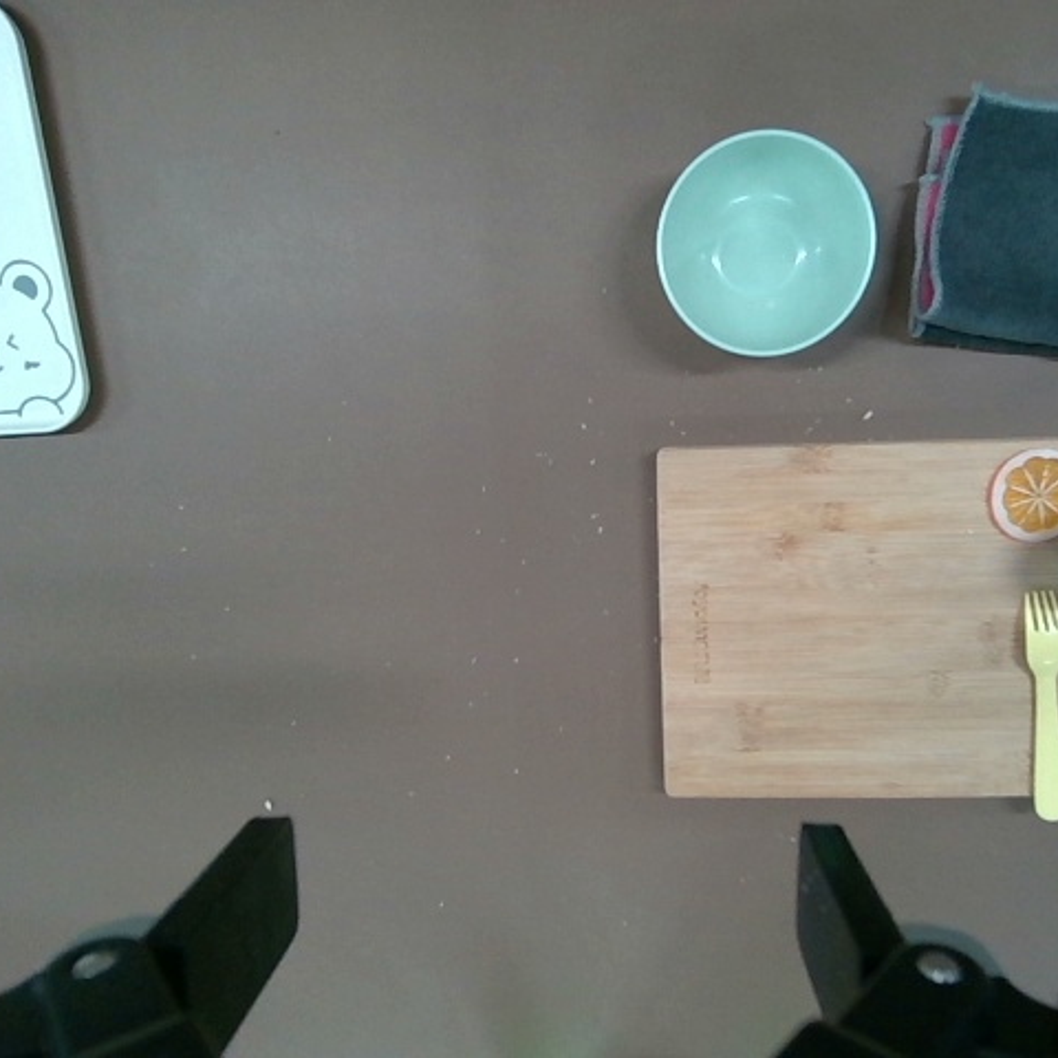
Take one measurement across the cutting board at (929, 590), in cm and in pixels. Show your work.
Actual size ≈ 23.7 cm
Edge pixels: (927, 443), (933, 795)
Apparent size = √((933 − 927)² + (795 − 443)²) = 352 px
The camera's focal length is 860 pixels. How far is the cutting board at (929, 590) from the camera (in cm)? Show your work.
Depth = focal length × actual size ÷ apparent size = 860 × 23.7 ÷ 352 = 57.9 cm
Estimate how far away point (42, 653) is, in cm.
61.3
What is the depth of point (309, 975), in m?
0.654
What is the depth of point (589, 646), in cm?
58.2
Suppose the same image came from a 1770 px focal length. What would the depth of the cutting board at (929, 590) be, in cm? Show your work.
Depth = focal length × actual size ÷ apparent size = 1770 × 23.7 ÷ 352 = 119.2 cm
